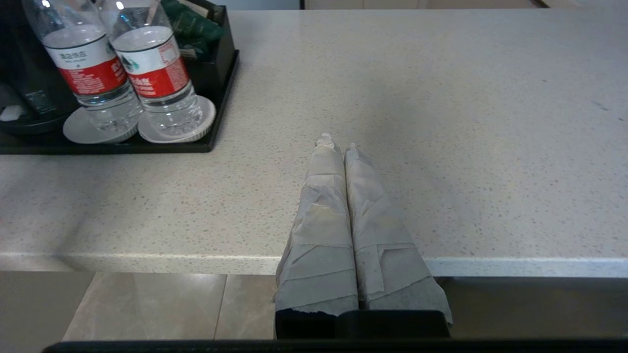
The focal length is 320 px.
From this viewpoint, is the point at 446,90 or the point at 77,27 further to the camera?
the point at 446,90

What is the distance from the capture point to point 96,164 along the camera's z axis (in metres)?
0.339

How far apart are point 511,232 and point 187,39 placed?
44.5 cm

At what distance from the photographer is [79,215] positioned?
298 millimetres

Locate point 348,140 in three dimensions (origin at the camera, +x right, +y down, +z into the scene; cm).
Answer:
(4.0, -4.6, 36.9)

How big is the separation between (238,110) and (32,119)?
250mm

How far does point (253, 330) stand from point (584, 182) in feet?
3.068

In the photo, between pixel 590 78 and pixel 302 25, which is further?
pixel 302 25

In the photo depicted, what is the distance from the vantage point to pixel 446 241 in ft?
0.935

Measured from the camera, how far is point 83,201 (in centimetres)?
30.8

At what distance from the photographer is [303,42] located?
1.721 feet

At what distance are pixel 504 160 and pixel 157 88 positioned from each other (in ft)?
1.278

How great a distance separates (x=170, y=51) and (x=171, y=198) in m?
0.156

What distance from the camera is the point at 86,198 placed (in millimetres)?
310

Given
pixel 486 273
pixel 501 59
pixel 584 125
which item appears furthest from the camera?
pixel 501 59

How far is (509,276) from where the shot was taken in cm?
28.8

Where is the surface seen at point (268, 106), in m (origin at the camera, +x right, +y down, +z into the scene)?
(-0.059, -0.095, 0.410)

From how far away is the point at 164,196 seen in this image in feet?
1.029

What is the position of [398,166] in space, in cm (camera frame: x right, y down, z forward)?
(9.1, -1.4, 34.3)

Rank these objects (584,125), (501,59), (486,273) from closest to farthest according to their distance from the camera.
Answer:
(486,273) → (584,125) → (501,59)

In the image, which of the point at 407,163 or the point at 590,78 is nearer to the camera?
the point at 407,163

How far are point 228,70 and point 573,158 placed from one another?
451 millimetres

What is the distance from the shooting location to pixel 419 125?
0.387 metres
